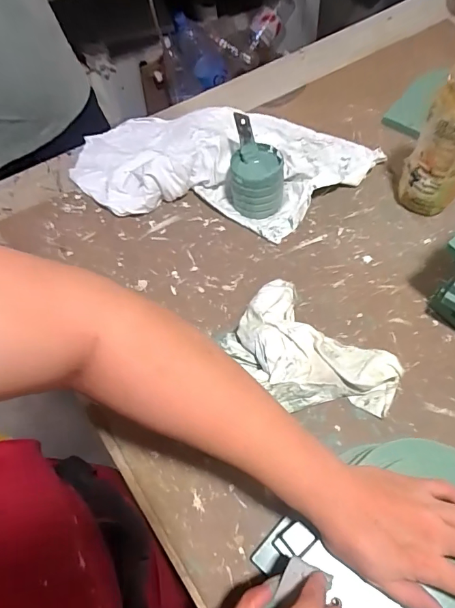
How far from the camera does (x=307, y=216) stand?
55.5 cm

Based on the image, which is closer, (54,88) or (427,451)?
(427,451)

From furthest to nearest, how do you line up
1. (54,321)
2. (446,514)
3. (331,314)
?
1. (331,314)
2. (446,514)
3. (54,321)

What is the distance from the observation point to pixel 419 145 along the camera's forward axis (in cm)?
49.0

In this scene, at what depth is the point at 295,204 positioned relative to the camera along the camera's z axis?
567 mm

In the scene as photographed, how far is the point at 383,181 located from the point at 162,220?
0.314m

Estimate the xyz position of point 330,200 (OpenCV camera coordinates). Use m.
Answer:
(0.145, -0.138, 0.571)

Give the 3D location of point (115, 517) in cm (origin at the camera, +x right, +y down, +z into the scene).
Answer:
(-8.9, 17.3, 31.7)

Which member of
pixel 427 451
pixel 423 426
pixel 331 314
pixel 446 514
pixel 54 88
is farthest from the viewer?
pixel 54 88

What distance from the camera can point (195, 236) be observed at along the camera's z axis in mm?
558

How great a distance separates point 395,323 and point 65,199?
1.588ft

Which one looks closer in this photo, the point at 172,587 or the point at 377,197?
the point at 172,587

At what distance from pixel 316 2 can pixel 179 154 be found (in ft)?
5.282

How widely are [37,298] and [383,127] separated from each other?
0.599m

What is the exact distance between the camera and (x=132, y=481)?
393 mm

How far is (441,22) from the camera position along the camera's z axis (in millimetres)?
786

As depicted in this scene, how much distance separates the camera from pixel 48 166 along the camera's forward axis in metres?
0.669

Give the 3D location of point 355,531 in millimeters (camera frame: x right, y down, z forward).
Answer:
(95, 168, 270)

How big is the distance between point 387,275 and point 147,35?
144.6 centimetres

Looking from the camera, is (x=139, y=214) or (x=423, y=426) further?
(x=139, y=214)

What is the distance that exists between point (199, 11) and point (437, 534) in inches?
78.36

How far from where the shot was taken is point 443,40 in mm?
779

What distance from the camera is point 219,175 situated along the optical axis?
572 mm
